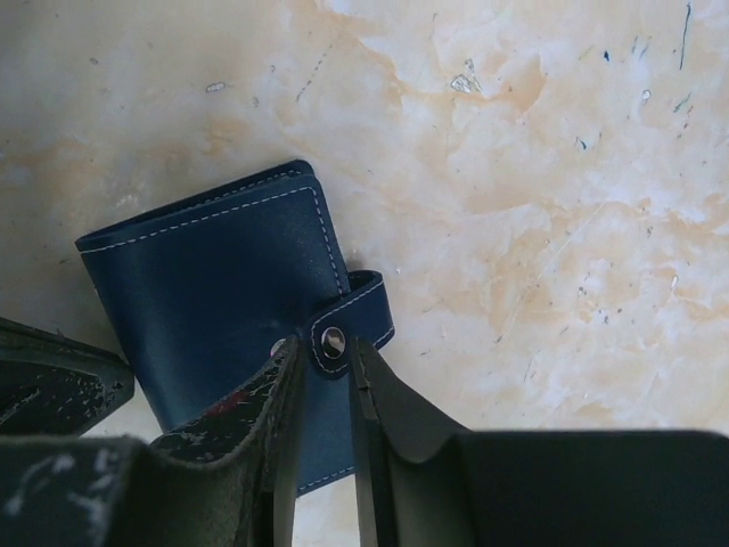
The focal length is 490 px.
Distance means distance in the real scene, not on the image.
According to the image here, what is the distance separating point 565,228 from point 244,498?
18.2cm

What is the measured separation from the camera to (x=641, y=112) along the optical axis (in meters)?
0.206

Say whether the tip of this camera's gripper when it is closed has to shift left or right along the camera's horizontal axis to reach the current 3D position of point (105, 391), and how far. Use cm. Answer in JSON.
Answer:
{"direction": "left", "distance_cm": 6.6}

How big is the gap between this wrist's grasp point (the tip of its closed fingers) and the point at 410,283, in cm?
5.2

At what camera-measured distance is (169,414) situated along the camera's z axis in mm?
152

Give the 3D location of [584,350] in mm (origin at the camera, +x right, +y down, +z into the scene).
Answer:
(97, 34, 222)

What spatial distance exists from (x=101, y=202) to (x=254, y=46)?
68 mm

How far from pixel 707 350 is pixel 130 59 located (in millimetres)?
279

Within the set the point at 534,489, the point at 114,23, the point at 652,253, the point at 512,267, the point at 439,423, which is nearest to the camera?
the point at 534,489

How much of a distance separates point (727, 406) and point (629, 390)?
6.9cm

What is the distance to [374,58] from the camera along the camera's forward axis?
0.546ft

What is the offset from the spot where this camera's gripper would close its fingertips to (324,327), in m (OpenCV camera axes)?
(-0.002, -0.005, 0.005)

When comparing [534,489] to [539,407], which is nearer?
[534,489]

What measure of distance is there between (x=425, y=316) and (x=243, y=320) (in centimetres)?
7.4

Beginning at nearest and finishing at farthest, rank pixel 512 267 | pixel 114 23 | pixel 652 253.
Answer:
1. pixel 114 23
2. pixel 512 267
3. pixel 652 253

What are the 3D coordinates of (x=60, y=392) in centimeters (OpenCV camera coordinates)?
(-8.1, 3.2, 12.7)

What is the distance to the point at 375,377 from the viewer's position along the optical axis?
107 millimetres

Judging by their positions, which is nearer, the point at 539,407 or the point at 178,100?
the point at 178,100

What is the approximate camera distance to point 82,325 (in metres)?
0.153

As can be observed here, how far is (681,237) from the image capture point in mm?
227

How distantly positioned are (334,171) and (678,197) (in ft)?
0.516

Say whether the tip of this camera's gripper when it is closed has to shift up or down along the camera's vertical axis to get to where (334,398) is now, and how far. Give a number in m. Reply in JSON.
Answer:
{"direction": "down", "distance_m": 0.020}

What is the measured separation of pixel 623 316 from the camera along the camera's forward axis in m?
0.225

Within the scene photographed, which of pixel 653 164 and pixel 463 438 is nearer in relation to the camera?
pixel 463 438

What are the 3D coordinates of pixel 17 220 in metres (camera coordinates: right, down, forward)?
(-0.104, -0.016, 0.142)

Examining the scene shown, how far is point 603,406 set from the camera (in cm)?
23.2

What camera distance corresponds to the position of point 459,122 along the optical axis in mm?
181
